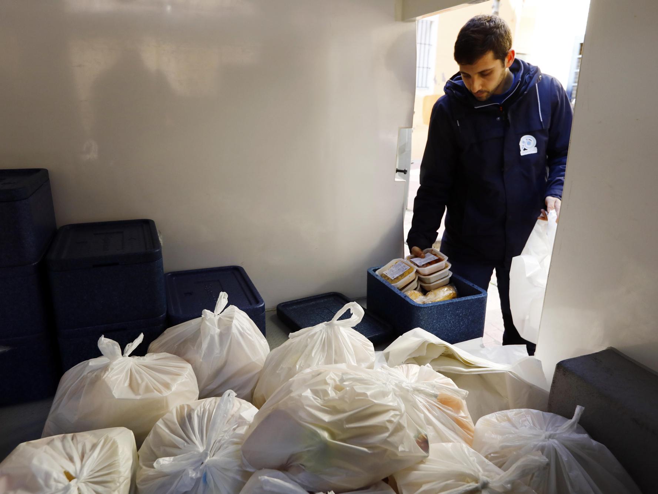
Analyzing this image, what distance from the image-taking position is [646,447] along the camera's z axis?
81cm

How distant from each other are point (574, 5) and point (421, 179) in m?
5.56

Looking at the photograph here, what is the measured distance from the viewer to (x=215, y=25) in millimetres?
1740

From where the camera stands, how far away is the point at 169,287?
1738mm

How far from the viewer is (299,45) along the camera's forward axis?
74.0 inches

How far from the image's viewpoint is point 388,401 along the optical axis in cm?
81

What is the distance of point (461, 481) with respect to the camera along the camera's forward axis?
78 centimetres

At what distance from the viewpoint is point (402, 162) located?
225cm

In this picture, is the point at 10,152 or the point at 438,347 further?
the point at 10,152

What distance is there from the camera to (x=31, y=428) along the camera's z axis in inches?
50.7

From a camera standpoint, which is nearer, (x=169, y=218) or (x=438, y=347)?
(x=438, y=347)

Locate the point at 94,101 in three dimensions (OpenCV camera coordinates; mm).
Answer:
(-827, -512, 1630)

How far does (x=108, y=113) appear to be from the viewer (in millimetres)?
1658

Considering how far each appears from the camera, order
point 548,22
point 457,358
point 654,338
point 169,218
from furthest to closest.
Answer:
point 548,22 > point 169,218 > point 457,358 > point 654,338

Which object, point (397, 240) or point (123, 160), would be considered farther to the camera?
point (397, 240)

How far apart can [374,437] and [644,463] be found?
1.56 feet

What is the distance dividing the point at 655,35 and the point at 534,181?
978 millimetres

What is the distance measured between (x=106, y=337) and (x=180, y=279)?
0.46 meters

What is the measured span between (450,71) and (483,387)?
6.31 meters

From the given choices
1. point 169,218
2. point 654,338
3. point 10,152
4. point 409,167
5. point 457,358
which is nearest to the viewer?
point 654,338

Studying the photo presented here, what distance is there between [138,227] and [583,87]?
4.66 feet

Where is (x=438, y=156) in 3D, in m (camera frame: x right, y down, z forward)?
(0.45, -0.37, 1.94)

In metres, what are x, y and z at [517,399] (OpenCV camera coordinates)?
(0.45, 0.36, 1.13)
